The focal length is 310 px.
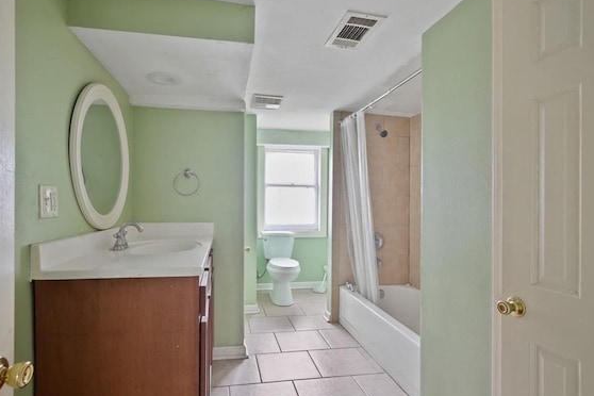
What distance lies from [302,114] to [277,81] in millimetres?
1056

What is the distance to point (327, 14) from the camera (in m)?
1.49

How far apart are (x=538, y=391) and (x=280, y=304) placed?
9.47 feet

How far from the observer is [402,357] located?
2.10m

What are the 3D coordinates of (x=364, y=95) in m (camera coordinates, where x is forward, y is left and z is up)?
(2.69, -0.58, 0.89)

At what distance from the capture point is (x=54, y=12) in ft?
3.98

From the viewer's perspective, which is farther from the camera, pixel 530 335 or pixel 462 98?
pixel 462 98

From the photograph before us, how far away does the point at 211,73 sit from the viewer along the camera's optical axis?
1.83 meters

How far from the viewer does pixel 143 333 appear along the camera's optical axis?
1211 mm

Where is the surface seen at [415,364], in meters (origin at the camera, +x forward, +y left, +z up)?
(1.96, -0.73, -1.03)

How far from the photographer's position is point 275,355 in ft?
8.17

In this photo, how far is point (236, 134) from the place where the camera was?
240 cm

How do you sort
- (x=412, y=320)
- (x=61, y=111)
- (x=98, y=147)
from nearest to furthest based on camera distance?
(x=61, y=111)
(x=98, y=147)
(x=412, y=320)

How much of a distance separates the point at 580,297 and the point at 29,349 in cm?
186

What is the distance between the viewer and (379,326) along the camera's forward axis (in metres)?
2.41

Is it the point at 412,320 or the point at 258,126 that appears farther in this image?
the point at 258,126

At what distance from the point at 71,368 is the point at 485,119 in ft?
6.33

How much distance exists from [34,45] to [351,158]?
7.87 ft

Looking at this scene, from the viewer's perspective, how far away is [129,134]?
2196mm

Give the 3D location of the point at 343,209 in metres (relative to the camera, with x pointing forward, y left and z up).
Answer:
(3.22, -0.47, -0.11)

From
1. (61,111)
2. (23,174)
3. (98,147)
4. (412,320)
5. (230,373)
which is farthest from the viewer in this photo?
(412,320)

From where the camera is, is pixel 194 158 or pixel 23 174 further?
pixel 194 158

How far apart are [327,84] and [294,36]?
0.77m
